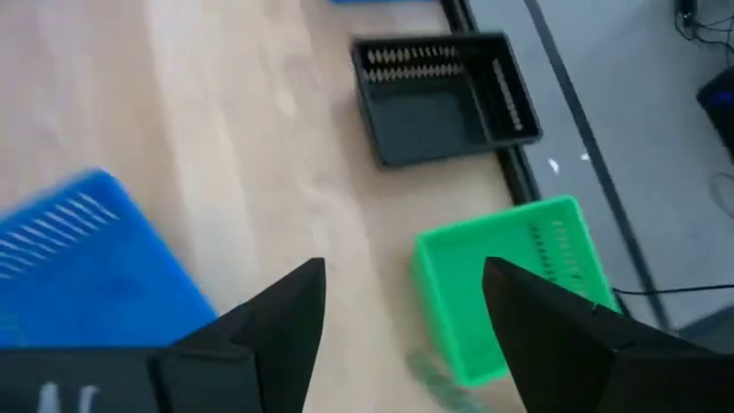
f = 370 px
Sweeping sideways from the photo's centre, which direction gets you to the edge without ever passing the blue basket at pixel x=98, y=288, right or left?
right
Pushing the blue basket at pixel x=98, y=288 rightward: does that bring it nearer the image centre?
yes
